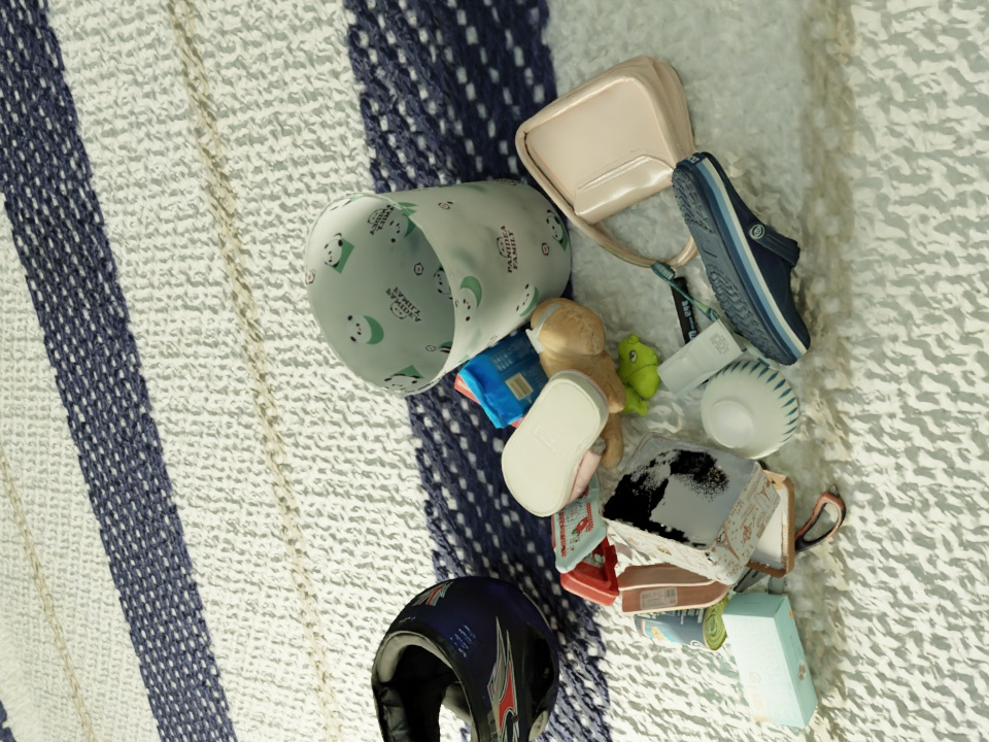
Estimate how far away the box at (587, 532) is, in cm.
121.1
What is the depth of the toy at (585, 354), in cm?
116.9
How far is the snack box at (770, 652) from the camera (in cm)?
120.5
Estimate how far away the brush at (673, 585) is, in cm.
118.8
